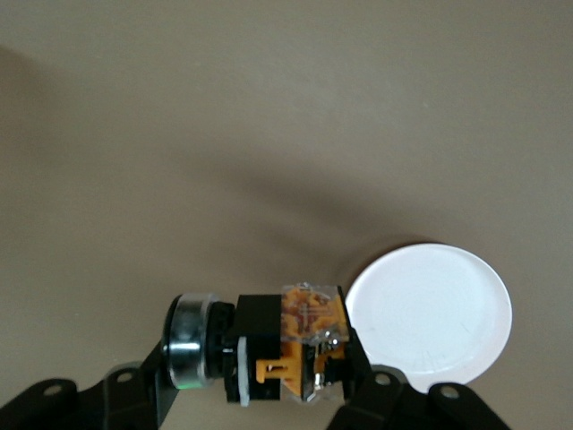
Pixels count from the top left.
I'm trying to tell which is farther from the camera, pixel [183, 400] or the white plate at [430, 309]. pixel [183, 400]
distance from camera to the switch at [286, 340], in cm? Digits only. 11.5
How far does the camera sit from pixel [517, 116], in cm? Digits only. 34.5
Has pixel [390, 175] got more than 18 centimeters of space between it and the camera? yes
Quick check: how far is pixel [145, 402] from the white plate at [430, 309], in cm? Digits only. 36.8
